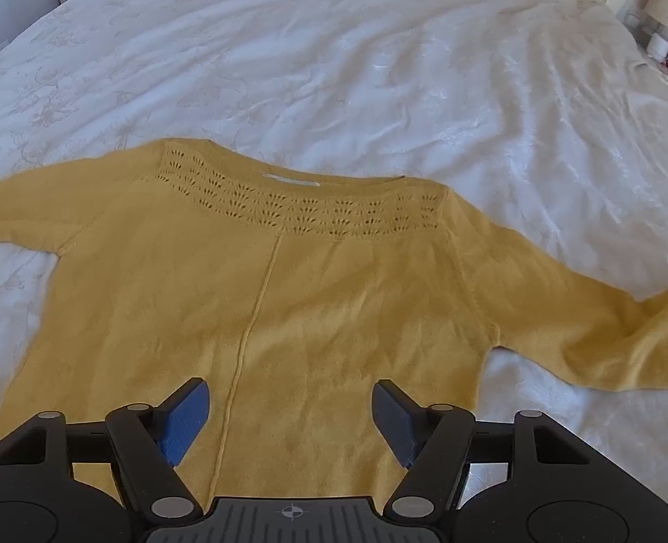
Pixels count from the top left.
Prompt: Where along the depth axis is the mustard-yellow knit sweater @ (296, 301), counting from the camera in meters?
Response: 0.329

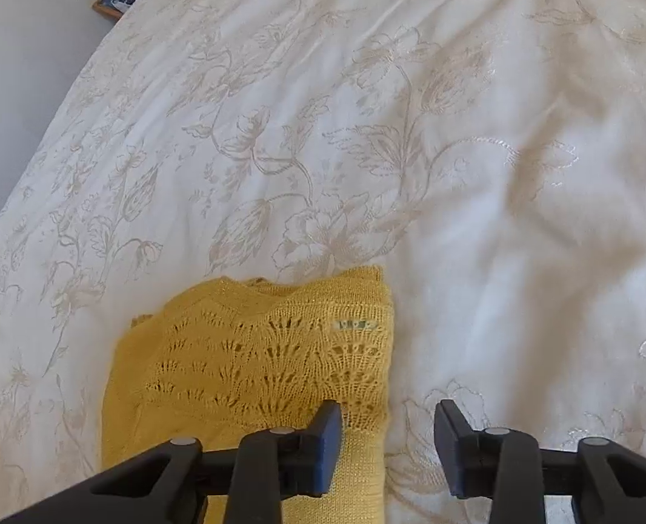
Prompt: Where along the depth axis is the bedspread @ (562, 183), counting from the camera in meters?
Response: 0.190

